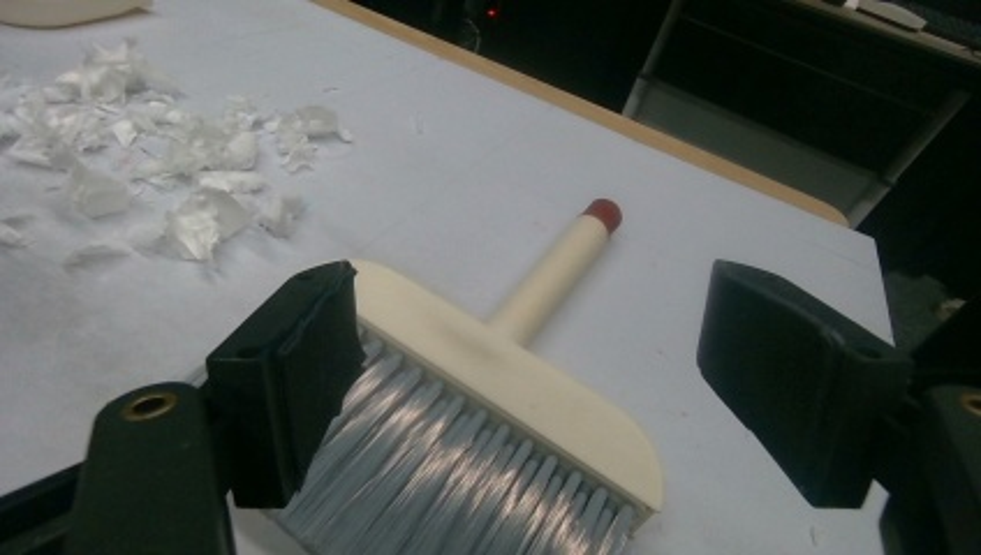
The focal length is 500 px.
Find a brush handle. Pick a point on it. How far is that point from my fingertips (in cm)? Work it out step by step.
Where the fingertips would meet: pixel (529, 316), depth ≈ 11.2 cm
Brush handle: pixel (519, 317), depth ≈ 23.5 cm
Forward = object depth - fingertip depth = 23.5 - 11.2 = 12.3 cm
Right of the fingertips ≈ 0.5 cm
Down from the fingertips ≈ 1.0 cm
Straight-line distance = √(forward² + right² + down²) = √(12.3² + 0.5² + 1.0²) = 12.4 cm
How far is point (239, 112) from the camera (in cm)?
32.6
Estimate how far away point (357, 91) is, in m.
0.386
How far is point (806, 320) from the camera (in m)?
0.075
